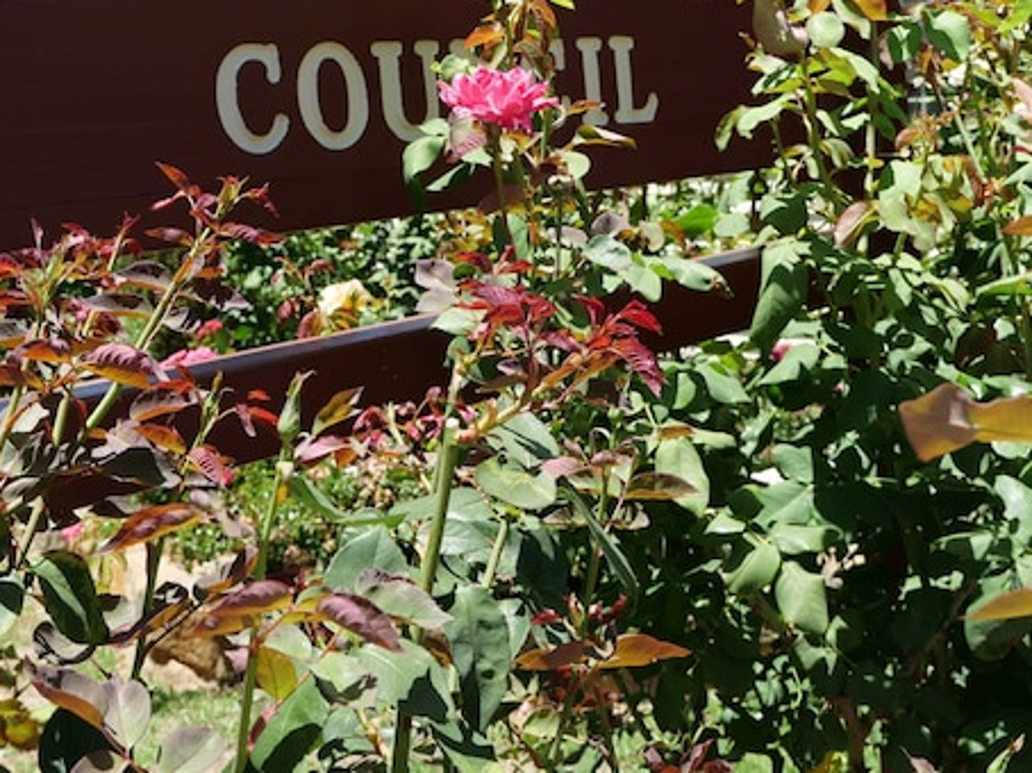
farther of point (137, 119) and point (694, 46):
point (694, 46)
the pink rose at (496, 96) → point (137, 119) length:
0.24 m
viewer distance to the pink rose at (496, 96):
1.25 m
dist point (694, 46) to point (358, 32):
0.35 m
